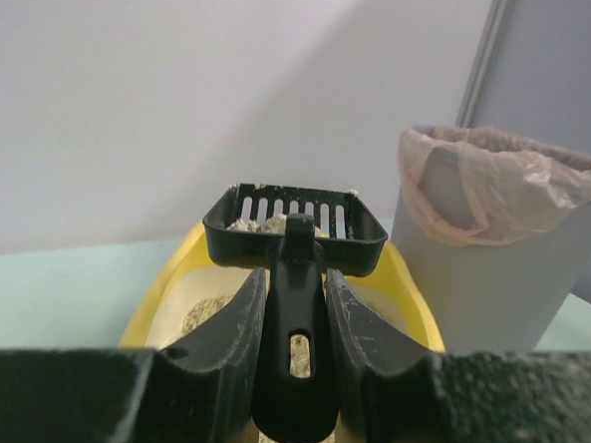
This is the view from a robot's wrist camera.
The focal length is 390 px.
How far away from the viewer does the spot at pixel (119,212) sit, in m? Maybe 0.641m.
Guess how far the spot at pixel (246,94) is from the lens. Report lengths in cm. It's about 66.1cm away.
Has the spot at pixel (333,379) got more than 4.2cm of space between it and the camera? yep
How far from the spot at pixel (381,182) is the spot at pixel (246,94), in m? I'd say 0.394m.
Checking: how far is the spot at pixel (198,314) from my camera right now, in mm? Somewhere near 468mm.
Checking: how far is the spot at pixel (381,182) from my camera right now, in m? 0.906m.
